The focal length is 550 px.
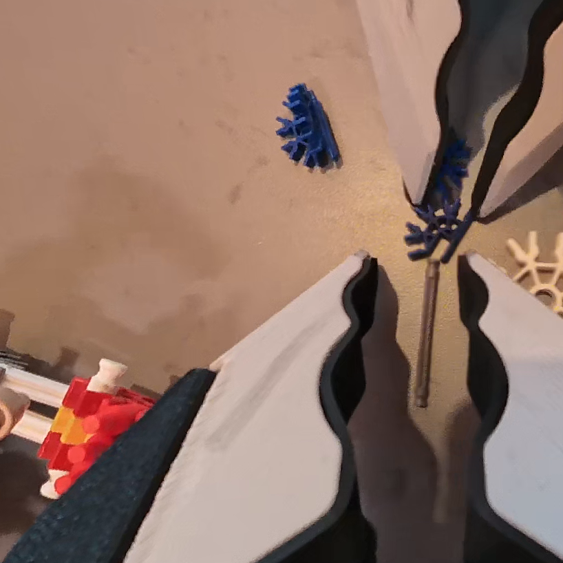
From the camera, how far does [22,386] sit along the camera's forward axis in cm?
15.8

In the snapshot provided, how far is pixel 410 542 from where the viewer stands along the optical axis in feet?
0.479

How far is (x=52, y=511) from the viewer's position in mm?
78

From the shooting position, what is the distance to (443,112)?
12.3 centimetres

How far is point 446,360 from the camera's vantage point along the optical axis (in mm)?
148

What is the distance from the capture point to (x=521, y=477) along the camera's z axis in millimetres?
67
